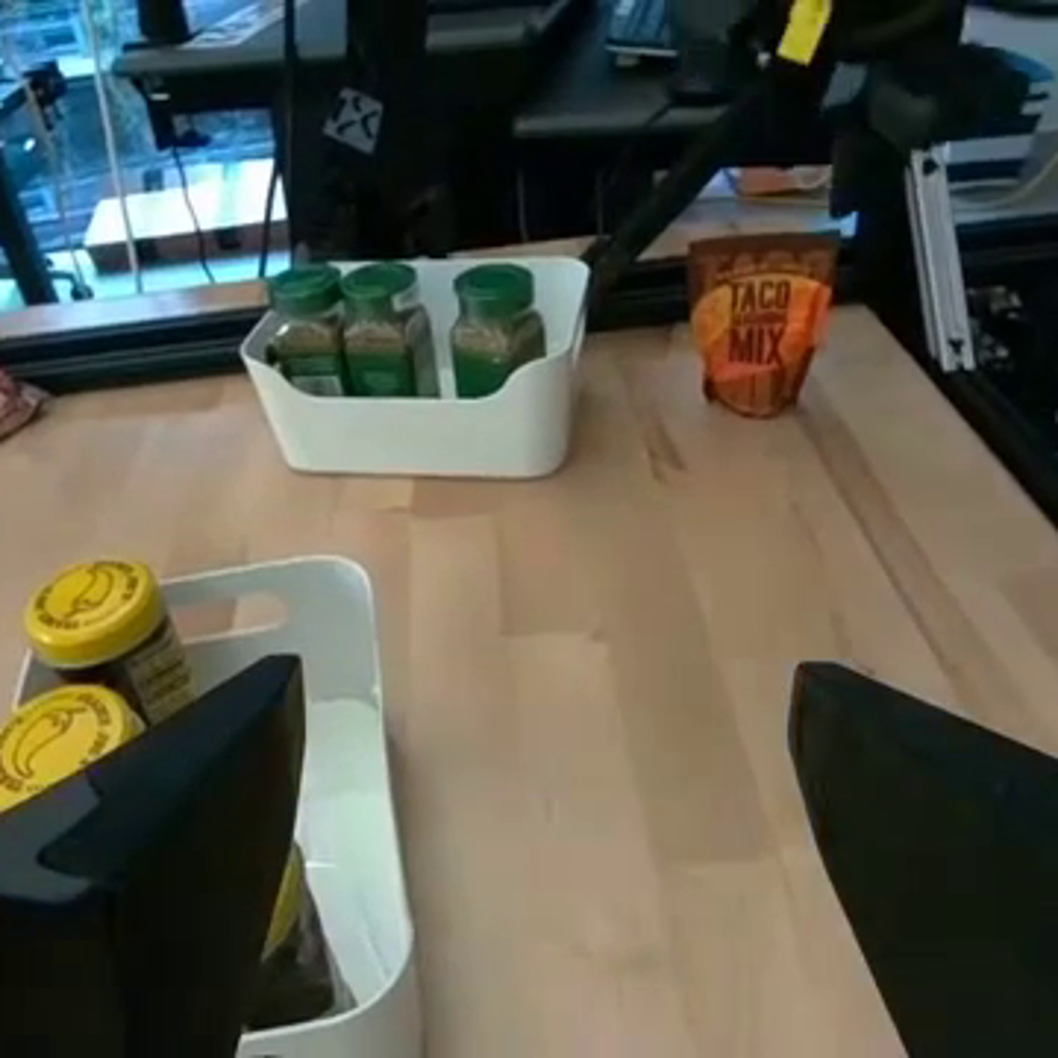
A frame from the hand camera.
From the image, the width of the packet at [759, 274] is estimated at 7.4 centimetres.
Of the green-lid jar at [498, 336] and the yellow lid at [72, 721], the camera is farther from the green-lid jar.
Measured across, the green-lid jar at [498, 336] comes to 4.9 centimetres.
The longest visible dimension of the packet at [759, 274] is 10.8 centimetres.
